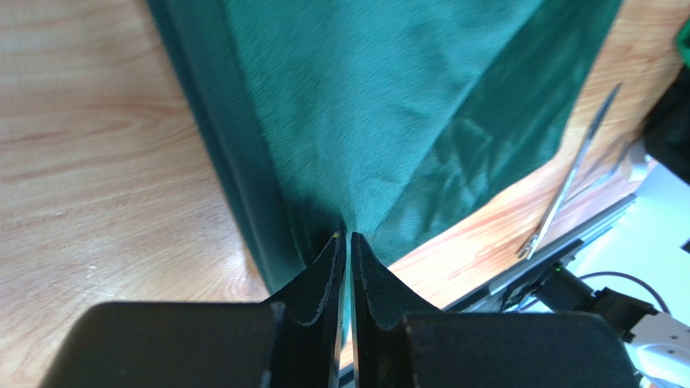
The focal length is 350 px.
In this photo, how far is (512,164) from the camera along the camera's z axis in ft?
0.778

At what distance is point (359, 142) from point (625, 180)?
1.769 ft

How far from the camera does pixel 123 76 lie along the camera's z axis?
0.284 feet

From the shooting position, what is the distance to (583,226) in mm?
555

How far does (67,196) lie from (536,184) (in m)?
0.318

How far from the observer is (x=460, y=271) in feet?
1.077

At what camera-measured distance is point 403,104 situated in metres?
0.148

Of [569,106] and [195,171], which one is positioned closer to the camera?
[195,171]

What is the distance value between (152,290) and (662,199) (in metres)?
0.825

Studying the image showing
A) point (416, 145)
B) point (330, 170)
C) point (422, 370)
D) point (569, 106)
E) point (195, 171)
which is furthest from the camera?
point (569, 106)

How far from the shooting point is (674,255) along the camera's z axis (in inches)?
25.89

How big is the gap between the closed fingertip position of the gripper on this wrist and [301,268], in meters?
0.033

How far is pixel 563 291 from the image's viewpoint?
0.498 metres

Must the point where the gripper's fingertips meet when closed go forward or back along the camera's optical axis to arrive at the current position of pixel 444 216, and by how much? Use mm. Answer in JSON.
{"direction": "forward", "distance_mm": 75}

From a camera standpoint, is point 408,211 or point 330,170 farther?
point 408,211

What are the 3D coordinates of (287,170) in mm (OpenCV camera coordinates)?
(-24, -10, 131)

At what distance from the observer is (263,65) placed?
104mm

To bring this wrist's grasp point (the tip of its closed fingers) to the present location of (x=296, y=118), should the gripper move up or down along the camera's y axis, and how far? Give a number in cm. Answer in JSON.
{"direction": "up", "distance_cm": 4.6}

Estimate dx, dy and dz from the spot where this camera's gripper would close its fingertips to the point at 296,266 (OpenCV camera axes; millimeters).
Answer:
(-25, 14, 16)

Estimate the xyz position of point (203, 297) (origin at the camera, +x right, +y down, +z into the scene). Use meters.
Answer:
(-0.064, 0.044, 0.151)

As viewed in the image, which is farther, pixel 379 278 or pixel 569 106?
pixel 569 106

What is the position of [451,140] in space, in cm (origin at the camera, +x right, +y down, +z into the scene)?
(5.3, -2.9, 18.2)

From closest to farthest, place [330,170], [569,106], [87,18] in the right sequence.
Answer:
[87,18] → [330,170] → [569,106]

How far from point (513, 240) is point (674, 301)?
22.48 inches

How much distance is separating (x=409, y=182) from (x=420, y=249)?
8.2 cm

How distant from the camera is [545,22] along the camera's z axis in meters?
0.172
